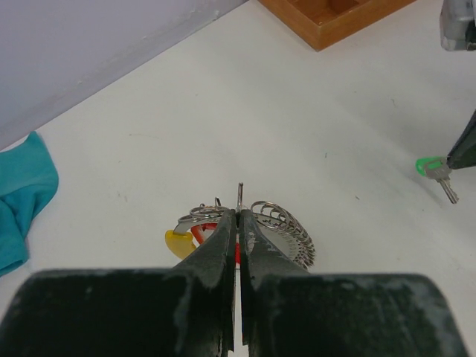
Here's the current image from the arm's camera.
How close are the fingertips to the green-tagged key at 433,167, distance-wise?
10.6 in
